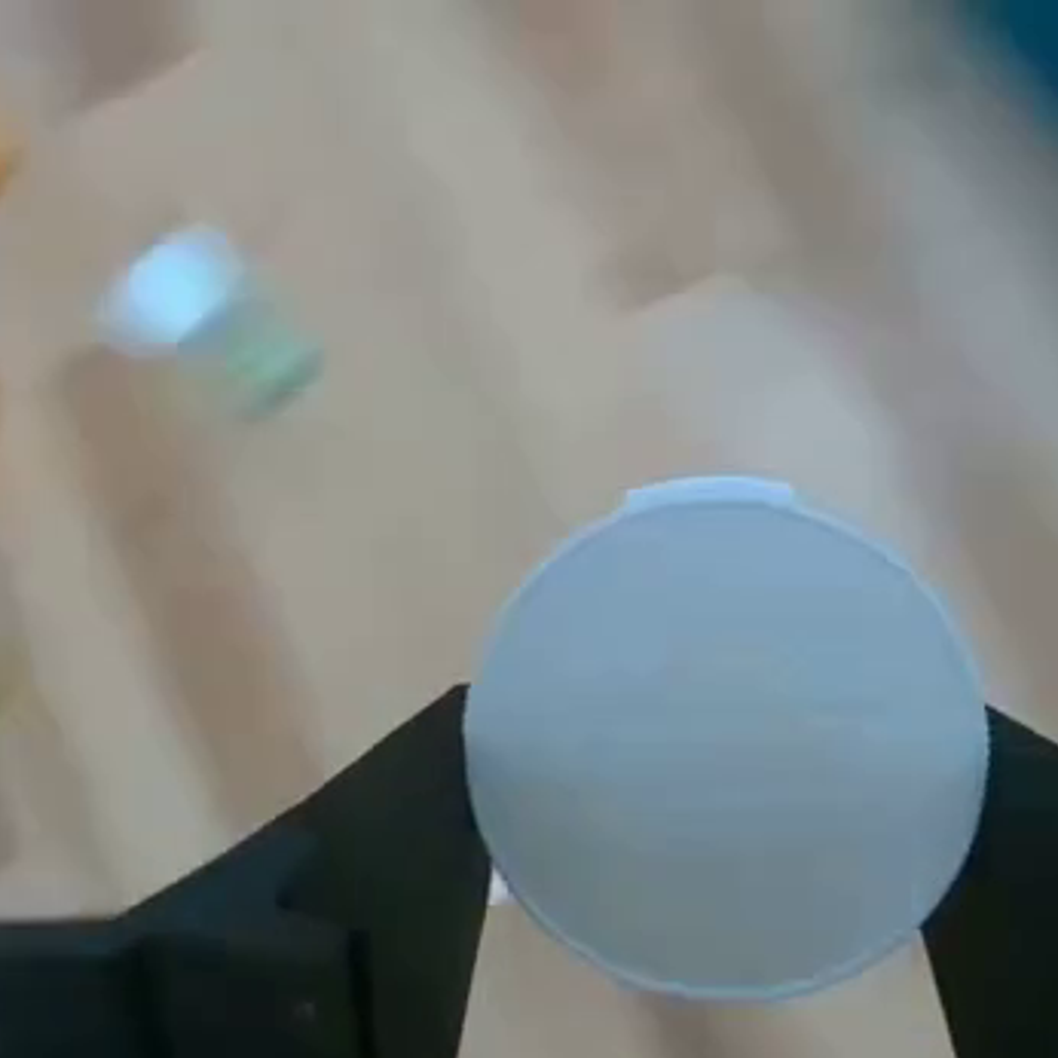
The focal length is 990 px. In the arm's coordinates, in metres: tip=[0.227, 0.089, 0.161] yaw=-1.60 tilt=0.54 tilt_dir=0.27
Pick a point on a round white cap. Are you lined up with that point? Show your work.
Round white cap: at (723, 735)
Going straight down, the gripper lands at: (680, 721)
Gap right in the picture ≈ 0.005 m
Gap up in the picture ≈ -0.001 m
Picture right, in the arm's axes = (cos(yaw), sin(yaw)) = (cos(-1.60), sin(-1.60)) = (-0.029, -1.000)
Picture up, in the arm's axes = (-sin(yaw), cos(yaw)) = (1.000, -0.029)
Move = gap right × picture right + gap up × picture up = 0.005 × (-0.029, -1.000) + (-0.001) × (1.000, -0.029) = (-0.001, -0.005) m
Goal = tip + move = (0.227, 0.089) + (-0.001, -0.005) = (0.226, 0.084) m
Distance to move = √((-0.001)² + (-0.005)²) = 0.005 m
Lined up (within 0.02 m)? 0.005 < 0.02, so yes
